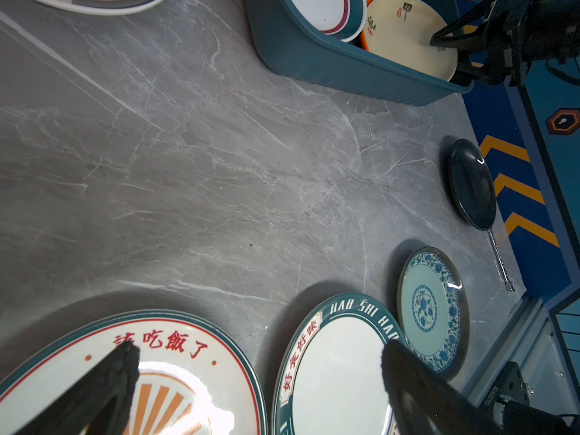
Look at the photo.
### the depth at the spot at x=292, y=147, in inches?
10.7in

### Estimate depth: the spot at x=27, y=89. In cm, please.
14.6cm

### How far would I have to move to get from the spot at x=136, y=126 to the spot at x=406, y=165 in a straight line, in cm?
36.0cm

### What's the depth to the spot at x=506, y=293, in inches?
20.1in

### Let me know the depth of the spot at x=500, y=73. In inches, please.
13.9in

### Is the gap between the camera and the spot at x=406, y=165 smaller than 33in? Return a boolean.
true

